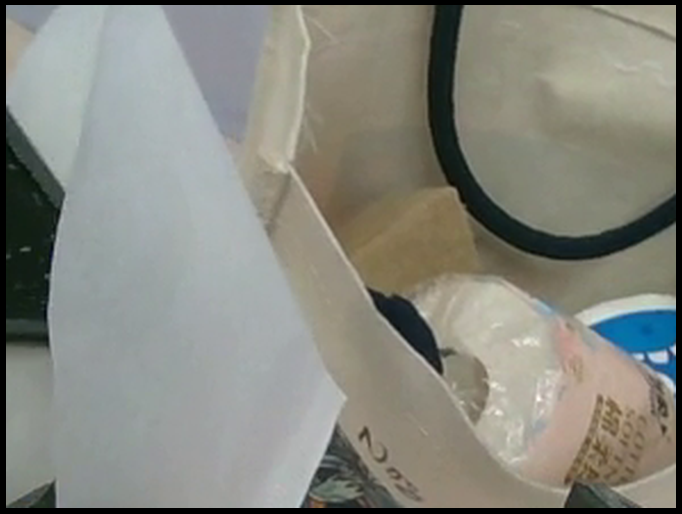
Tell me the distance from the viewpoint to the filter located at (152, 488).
Approximately 0.142 meters
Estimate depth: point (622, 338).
Approximately 0.462 meters
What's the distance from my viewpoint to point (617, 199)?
Approximately 0.481 meters
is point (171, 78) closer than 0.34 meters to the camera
Yes
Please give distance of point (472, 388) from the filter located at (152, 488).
Approximately 0.245 meters
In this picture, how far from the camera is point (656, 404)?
Approximately 0.391 meters
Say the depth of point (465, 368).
Approximately 0.375 meters
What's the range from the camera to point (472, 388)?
Approximately 0.371 meters
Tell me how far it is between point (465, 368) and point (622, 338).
Approximately 0.128 meters
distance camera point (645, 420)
Approximately 0.379 meters
